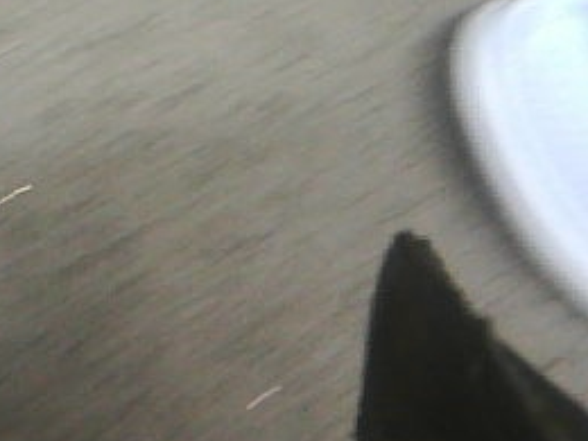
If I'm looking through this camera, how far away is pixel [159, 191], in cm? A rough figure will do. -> 27 centimeters
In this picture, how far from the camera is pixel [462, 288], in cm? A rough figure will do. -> 28 centimeters
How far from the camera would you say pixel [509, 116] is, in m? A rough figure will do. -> 0.26 meters
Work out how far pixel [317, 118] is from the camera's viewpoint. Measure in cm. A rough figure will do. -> 28 centimeters
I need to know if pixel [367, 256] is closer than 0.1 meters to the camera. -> no
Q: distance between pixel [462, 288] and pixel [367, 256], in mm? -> 24 millimeters
